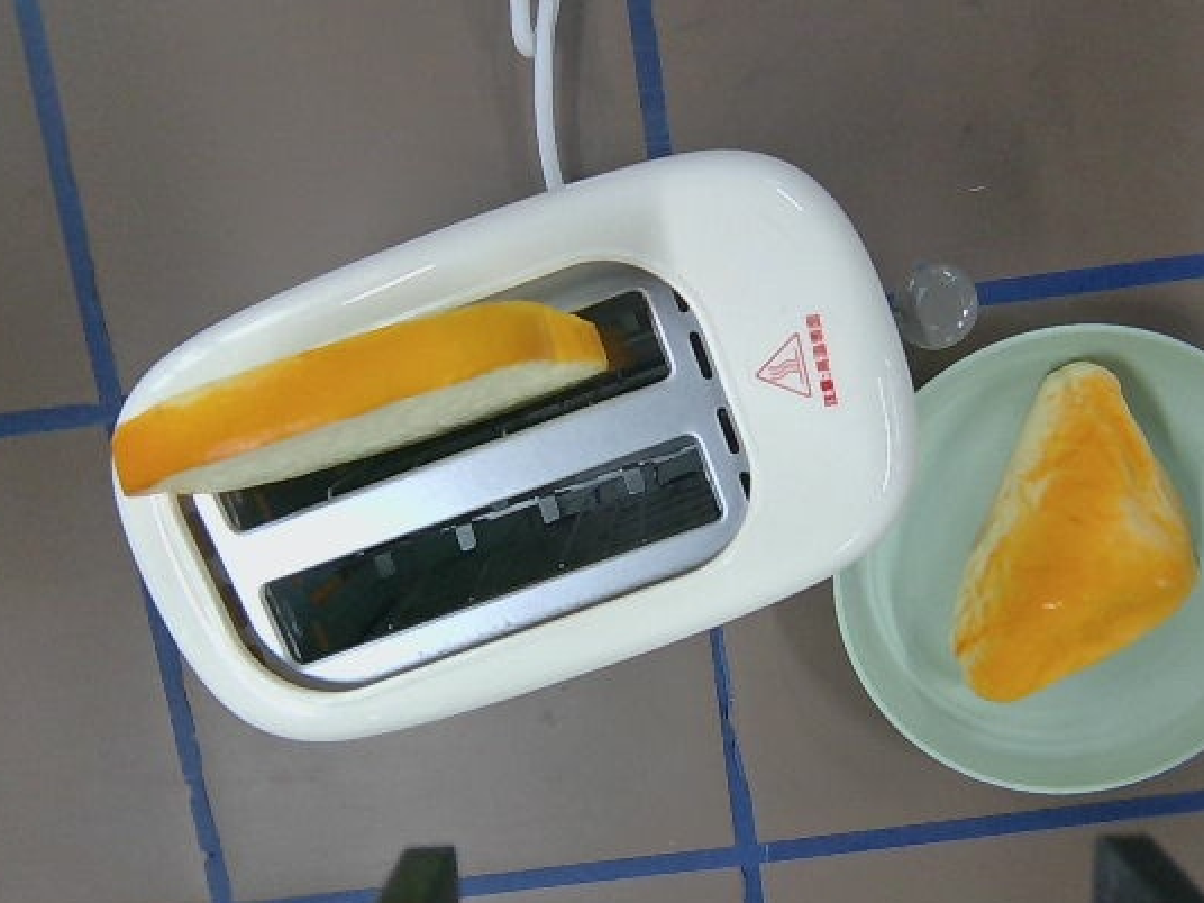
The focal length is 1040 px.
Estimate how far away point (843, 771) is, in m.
0.471
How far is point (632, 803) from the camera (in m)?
0.474
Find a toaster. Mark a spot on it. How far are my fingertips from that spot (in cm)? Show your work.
Where the fingertips would meet: at (768, 861), depth ≈ 16.0 cm
Toaster: at (475, 564), depth ≈ 33.3 cm
Forward = object depth - fingertip depth = 33.3 - 16.0 = 17.3 cm
Right of the fingertips ≈ -8.1 cm
Down from the fingertips ≈ -3.2 cm
Straight-line distance = √(forward² + right² + down²) = √(17.3² + (-8.1)² + (-3.2)²) = 19.4 cm
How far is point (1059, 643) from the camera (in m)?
0.417
